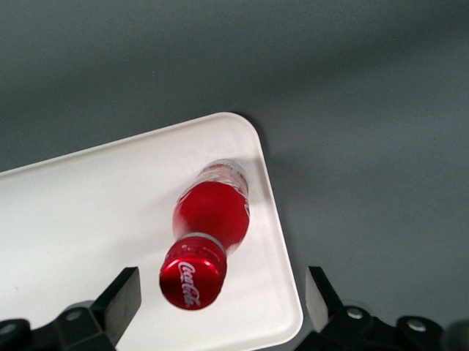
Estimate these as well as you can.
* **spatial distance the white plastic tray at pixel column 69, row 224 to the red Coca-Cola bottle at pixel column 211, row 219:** 21 centimetres
